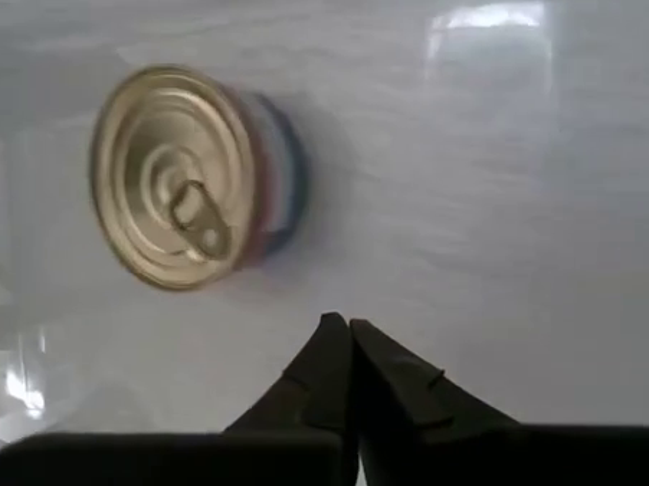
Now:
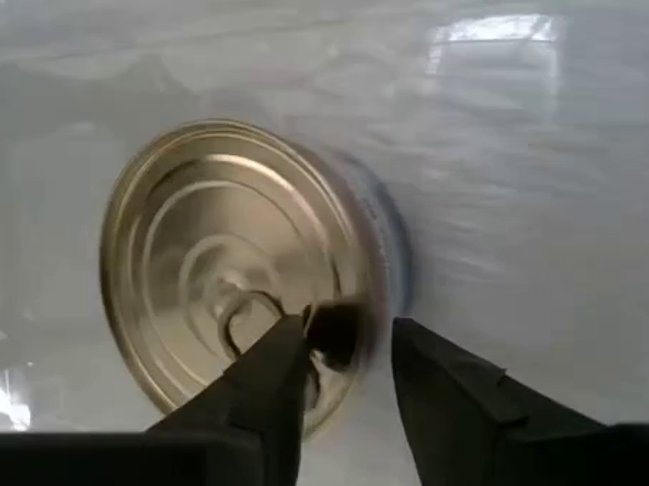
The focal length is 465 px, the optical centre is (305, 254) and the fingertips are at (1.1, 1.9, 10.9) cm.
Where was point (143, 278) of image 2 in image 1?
[119, 183]
